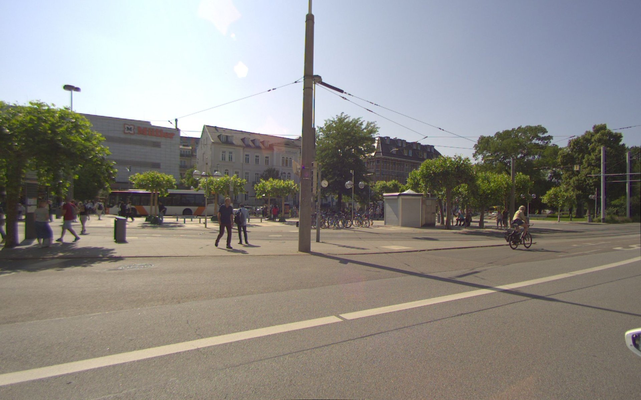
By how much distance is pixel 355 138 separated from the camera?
4716 centimetres

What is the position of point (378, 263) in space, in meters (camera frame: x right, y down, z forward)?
(1.56, 1.65, 9.27)

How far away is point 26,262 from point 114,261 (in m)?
2.09

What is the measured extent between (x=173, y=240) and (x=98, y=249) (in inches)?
130

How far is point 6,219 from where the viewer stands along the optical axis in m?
11.8

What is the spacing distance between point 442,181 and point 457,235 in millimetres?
5537

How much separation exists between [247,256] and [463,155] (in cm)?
2077

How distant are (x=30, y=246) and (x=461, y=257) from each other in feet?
48.1

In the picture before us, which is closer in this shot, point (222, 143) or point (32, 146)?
point (32, 146)

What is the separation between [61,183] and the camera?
46.5 feet

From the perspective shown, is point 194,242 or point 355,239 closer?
point 194,242

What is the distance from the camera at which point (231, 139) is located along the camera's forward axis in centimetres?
7016

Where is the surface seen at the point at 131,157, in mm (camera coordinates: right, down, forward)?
(-33671, -7591, 57742)

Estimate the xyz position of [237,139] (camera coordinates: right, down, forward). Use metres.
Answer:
(-18.67, -13.20, 71.98)

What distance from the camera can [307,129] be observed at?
11628mm

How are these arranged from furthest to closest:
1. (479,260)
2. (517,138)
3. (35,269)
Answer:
(517,138) → (479,260) → (35,269)

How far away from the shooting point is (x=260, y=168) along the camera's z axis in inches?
2920

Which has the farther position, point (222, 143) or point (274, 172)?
point (274, 172)

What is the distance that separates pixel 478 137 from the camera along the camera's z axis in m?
79.5

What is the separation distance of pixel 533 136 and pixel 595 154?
2332 cm

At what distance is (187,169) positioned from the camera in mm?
79605

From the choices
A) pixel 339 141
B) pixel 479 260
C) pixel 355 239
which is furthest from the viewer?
pixel 339 141

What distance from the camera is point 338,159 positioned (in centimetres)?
4705
